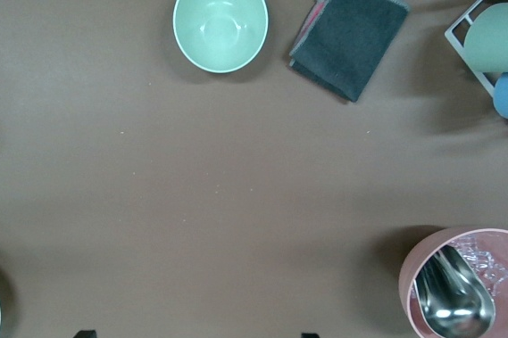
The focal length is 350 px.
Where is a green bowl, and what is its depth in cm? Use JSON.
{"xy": [219, 33], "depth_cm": 46.5}
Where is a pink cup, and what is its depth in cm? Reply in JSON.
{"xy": [493, 240], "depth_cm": 51.6}
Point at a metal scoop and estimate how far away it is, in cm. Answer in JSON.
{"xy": [455, 300], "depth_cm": 50.1}
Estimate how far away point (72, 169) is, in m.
0.527
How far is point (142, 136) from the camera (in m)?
0.513
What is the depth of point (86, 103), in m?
0.501
